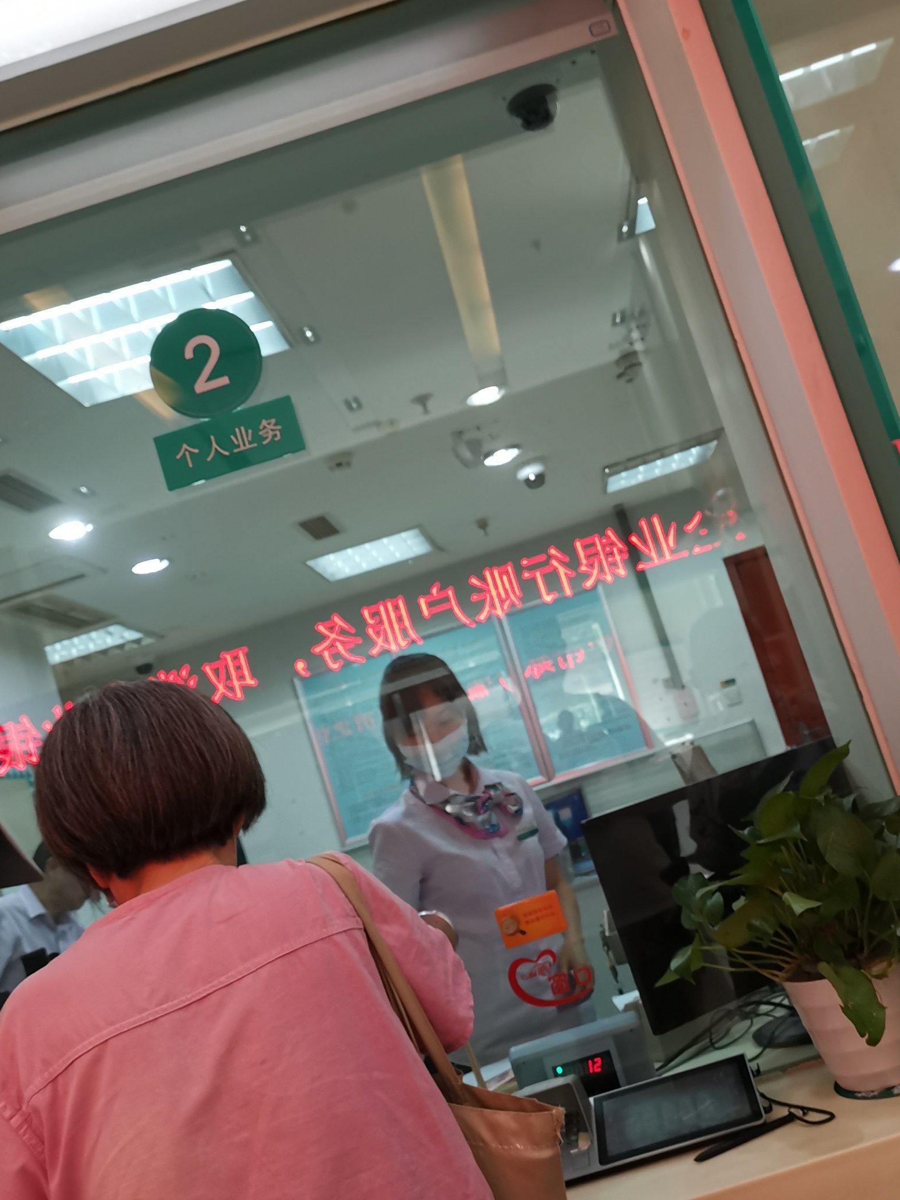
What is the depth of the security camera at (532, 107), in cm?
251.9
